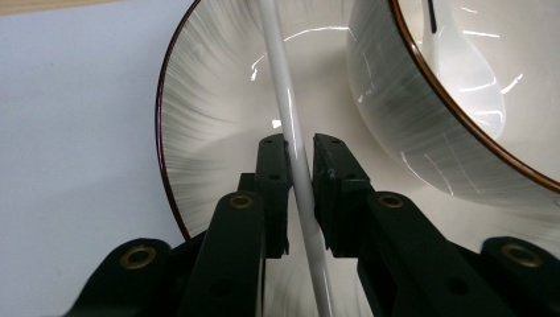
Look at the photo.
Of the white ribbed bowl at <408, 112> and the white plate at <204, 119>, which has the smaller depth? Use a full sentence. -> In the depth comparison of the white ribbed bowl at <408, 112> and the white plate at <204, 119>, the closer one is the white ribbed bowl.
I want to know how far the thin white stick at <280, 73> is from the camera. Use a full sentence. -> The thin white stick at <280, 73> lies at roughly 0.105 m from the camera.
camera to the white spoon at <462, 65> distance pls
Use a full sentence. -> The depth at the white spoon at <462, 65> is 0.121 m.
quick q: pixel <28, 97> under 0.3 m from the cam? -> Yes.
